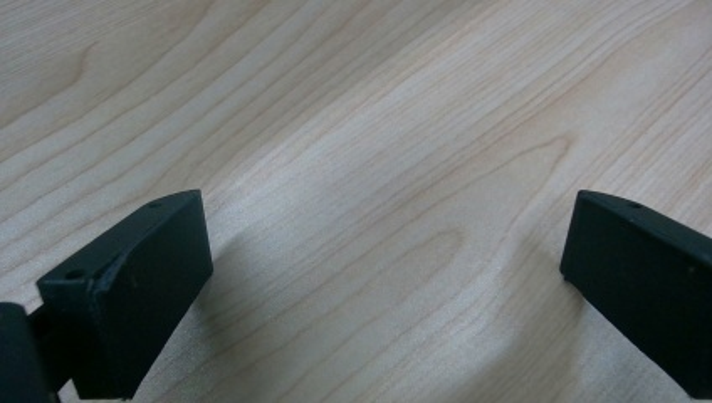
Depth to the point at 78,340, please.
0.061 meters.
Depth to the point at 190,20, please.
0.183 meters.
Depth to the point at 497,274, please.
0.132 meters.
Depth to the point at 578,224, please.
0.097 meters.
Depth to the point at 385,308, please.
0.127 meters.
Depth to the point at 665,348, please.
0.075 meters.
